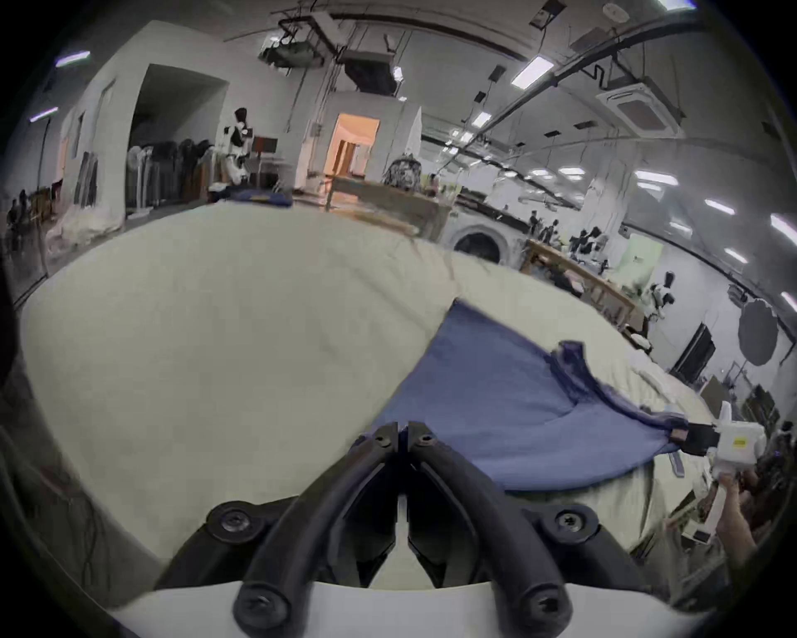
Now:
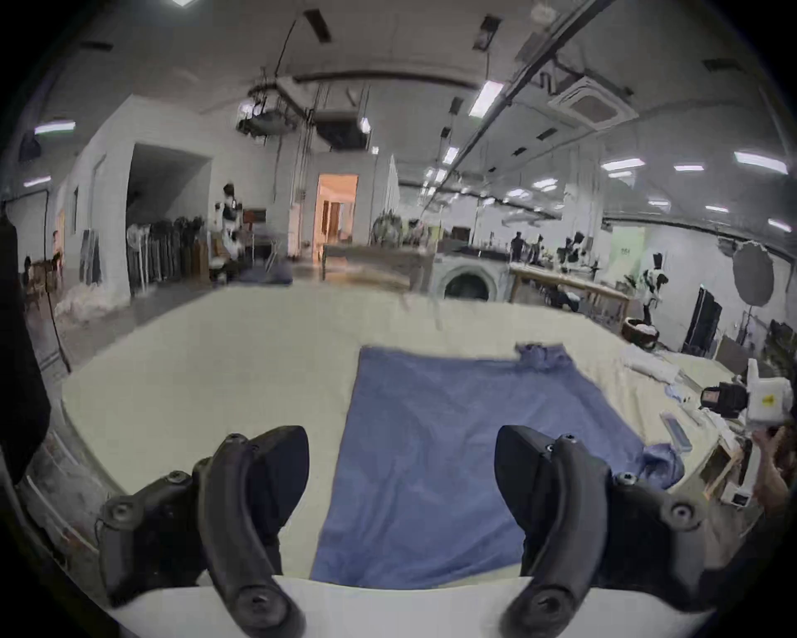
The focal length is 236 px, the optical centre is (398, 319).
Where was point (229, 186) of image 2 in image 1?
[242, 110]
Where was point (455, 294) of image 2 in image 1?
[465, 250]
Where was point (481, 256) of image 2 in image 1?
[500, 220]
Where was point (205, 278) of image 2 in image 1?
[203, 201]
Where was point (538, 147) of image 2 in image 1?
[573, 135]
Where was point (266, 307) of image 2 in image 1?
[257, 225]
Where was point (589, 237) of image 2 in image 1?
[605, 235]
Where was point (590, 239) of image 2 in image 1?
[605, 238]
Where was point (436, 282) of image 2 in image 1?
[448, 234]
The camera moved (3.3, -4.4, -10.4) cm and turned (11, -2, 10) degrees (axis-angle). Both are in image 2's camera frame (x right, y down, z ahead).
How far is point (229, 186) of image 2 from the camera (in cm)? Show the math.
In image 1: (242, 110)
Lens distortion: too large to triangulate
Depth by eye: about 267.9 cm
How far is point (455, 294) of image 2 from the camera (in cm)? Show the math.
In image 1: (465, 250)
Lens distortion: small
Without the rotation = (465, 250) rotated by (-11, 2, -10) degrees = (462, 286)
Parallax in y = 286 - 294 = -8 px, too small to triangulate
Depth by eye: about 177.1 cm
